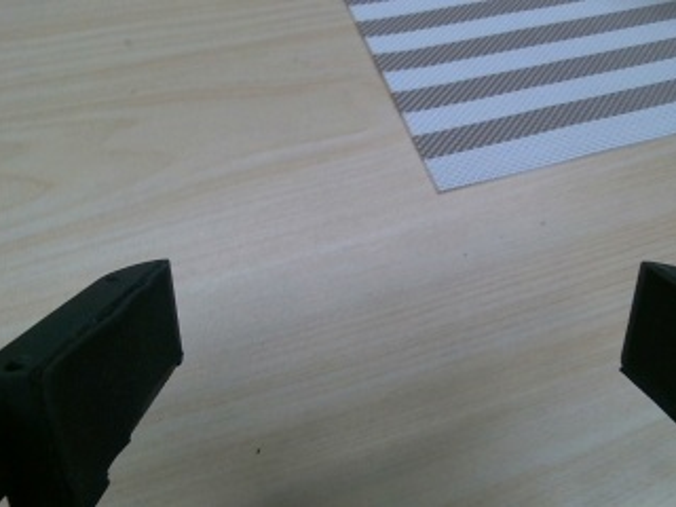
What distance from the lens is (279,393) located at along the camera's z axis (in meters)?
0.128

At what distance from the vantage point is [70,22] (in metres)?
0.202

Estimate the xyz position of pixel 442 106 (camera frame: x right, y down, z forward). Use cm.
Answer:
(4.1, -5.7, 17.8)

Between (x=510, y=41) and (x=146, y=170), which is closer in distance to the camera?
(x=146, y=170)

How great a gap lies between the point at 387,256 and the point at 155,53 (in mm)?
132

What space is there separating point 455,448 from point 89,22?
0.221 m

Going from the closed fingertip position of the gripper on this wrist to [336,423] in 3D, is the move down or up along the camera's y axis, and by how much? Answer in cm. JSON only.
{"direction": "down", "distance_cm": 3.9}

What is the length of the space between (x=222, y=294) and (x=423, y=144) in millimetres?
89

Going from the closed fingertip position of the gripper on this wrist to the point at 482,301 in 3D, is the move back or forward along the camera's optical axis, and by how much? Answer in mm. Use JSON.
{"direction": "forward", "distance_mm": 28}

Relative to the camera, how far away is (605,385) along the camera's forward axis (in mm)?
128

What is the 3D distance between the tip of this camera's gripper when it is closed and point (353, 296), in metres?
0.031

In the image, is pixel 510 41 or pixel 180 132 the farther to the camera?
pixel 510 41

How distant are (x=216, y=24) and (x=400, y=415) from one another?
0.177m

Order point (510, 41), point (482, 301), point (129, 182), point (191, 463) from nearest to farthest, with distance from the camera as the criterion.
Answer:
point (191, 463) < point (482, 301) < point (129, 182) < point (510, 41)

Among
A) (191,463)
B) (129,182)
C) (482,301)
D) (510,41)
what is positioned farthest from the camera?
(510,41)

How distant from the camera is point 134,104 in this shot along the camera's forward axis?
0.179 meters

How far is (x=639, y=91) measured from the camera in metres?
0.182

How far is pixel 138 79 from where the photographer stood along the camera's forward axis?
186 millimetres

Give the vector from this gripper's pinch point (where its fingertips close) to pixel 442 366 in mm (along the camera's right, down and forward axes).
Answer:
(15, 25, 18)

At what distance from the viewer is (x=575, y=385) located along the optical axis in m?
0.128

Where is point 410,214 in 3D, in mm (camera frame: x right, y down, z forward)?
(25, -13, 155)

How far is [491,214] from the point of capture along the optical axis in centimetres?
15.5

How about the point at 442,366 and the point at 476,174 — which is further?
the point at 476,174

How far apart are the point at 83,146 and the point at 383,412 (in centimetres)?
14.1

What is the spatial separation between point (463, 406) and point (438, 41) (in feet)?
0.498

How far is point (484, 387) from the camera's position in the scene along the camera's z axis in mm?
128

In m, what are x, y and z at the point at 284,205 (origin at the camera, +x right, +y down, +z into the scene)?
(-0.018, -0.016, 0.157)
